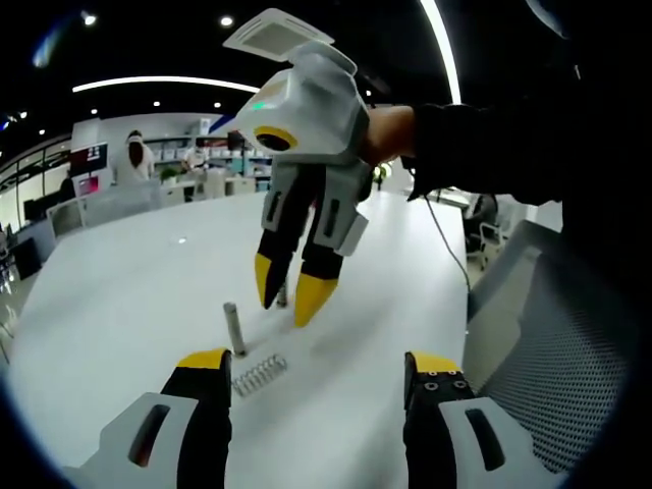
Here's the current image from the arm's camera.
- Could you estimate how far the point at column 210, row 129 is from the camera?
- 3.667 metres.
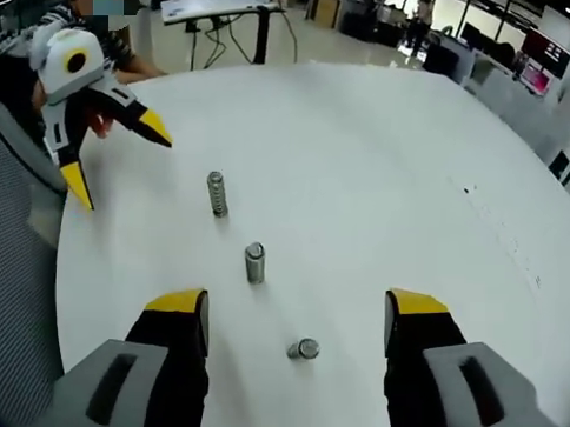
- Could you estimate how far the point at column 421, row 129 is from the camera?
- 0.441 metres.
